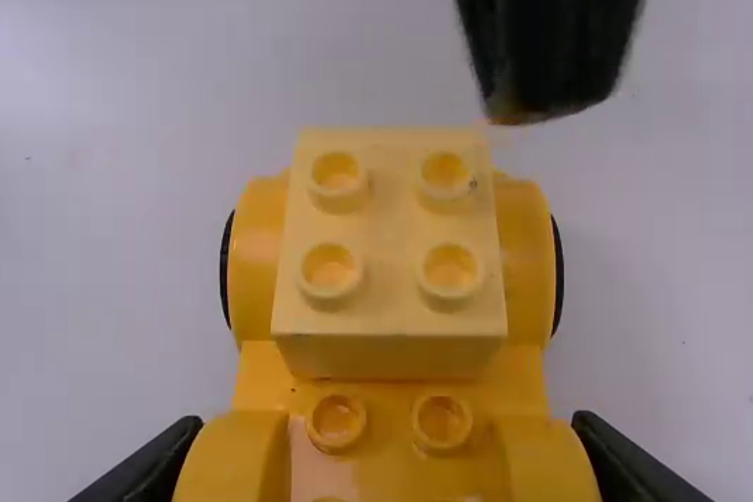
(1) Depth to the small yellow block near [388, 294], please. Use centimetres.
Solution: It's roughly 8.1 cm from the lens.
(2) What is the Euclidean distance from the gripper fingertips to the yellow curved block near [388, 443], in centimetres?
Solution: My estimate: 1.0 cm.
(3) Calculate the end-effector-frame translation, excluding approach, that aligns the gripper with the small yellow block near [388, 294]. Use centimetres.
Solution: Approximately 0.0 cm left and 3.1 cm up.
